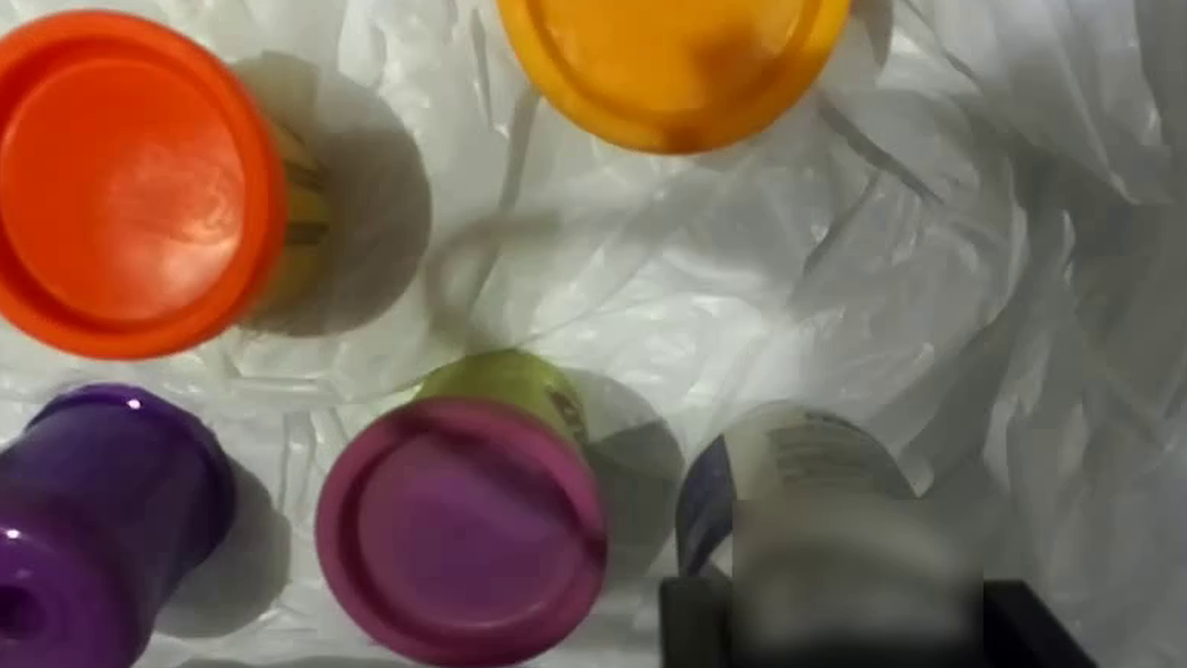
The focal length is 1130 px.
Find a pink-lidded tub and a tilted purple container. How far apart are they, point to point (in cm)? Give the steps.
Pink-lidded tub: pixel (461, 528), depth ≈ 19.9 cm
Tilted purple container: pixel (60, 553), depth ≈ 19.5 cm
Offset across the image ≈ 6.9 cm
Depth offset = 19.9 − 19.5 = 0.4 cm
Total distance = √(offset across the image² + depth offset²) = √(6.9² + 0.4²) = 6.9 cm
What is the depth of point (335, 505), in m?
0.194
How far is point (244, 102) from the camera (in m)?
0.168
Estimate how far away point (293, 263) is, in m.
0.197
